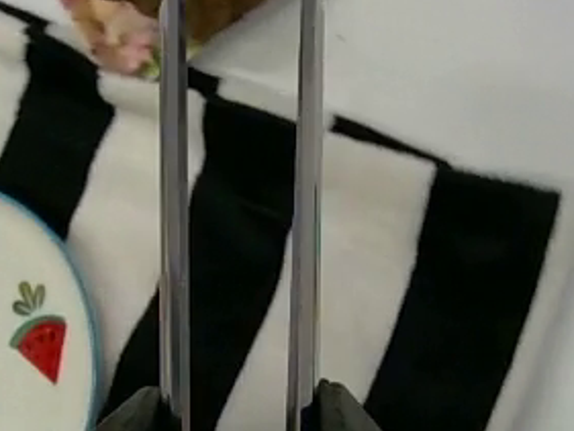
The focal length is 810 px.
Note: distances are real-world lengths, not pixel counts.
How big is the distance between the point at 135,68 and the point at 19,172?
3.38 inches

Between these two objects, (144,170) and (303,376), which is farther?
(144,170)

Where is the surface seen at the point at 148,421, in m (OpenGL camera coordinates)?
(-0.021, -0.031, -0.118)

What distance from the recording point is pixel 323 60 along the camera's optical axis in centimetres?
40.4

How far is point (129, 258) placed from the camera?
0.409m

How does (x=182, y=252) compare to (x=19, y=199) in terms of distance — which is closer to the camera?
(x=182, y=252)

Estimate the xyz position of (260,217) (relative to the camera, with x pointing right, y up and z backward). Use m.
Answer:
(-0.013, -0.001, -0.391)

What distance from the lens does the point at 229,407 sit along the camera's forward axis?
1.231ft

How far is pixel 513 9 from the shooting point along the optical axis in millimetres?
381

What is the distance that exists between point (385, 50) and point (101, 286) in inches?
7.17

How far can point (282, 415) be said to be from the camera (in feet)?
1.203

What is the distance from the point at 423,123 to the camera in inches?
15.03

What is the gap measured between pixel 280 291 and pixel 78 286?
4.14 inches

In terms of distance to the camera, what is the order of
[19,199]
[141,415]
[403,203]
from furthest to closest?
[19,199] > [403,203] > [141,415]

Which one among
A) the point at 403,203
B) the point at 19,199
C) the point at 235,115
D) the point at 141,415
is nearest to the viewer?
the point at 141,415

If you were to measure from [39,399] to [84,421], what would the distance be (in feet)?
0.097

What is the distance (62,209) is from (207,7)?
5.23 inches

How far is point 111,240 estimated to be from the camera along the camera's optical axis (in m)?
0.414

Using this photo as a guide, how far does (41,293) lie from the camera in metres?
0.415

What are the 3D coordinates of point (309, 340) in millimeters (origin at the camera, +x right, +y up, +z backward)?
(10, -58, -370)

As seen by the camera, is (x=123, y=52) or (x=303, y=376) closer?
(x=303, y=376)

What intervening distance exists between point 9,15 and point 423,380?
0.294 metres

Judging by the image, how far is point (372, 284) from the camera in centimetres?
36.8
